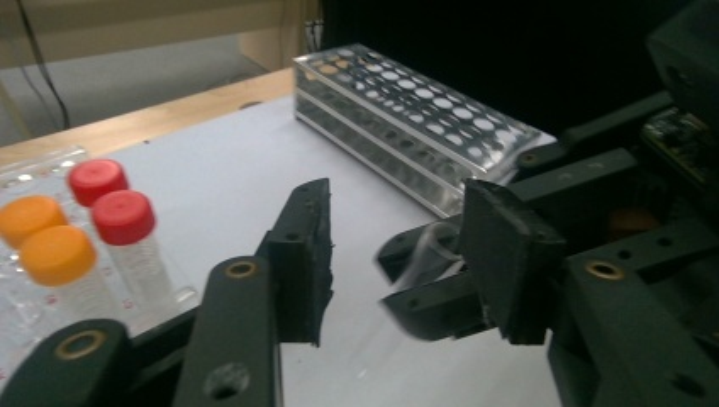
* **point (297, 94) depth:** 42.1 centimetres
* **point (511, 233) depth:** 7.7 centimetres
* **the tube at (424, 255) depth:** 13.4 centimetres
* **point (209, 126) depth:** 41.3 centimetres
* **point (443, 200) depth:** 32.7 centimetres
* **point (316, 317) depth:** 8.3 centimetres
